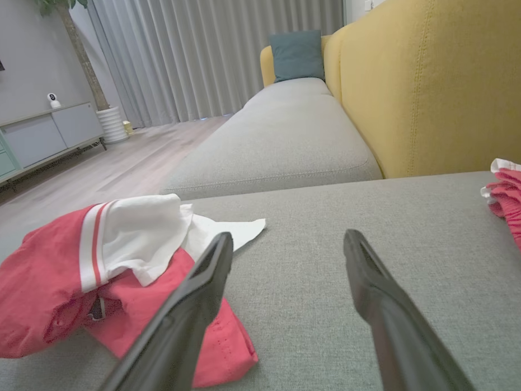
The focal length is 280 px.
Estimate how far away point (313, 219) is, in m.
0.341
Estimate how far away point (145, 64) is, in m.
3.430
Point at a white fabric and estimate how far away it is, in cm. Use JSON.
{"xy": [148, 225], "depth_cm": 28.1}
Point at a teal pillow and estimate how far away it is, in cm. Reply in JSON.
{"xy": [297, 45], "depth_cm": 245.4}
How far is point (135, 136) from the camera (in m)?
3.310
